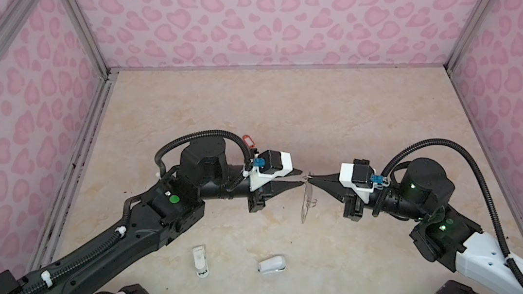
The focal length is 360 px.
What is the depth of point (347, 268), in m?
0.832
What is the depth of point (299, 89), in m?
1.174
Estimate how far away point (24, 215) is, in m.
0.874
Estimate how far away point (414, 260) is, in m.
0.844
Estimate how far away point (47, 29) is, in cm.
97.0
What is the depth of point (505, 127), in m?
1.018
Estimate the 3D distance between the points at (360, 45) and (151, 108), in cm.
70.2
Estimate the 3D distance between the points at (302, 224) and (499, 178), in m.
0.587
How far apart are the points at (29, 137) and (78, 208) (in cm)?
21.6
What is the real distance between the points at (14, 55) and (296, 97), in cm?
75.7
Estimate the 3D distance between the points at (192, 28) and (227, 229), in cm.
61.2
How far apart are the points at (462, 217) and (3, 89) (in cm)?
95.1
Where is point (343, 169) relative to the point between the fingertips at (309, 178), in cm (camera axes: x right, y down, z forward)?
4.2, -3.6, -9.7
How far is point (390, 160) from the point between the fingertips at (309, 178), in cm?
16.9
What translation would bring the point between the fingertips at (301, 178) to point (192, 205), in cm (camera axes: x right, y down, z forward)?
-18.1, 1.9, -10.9
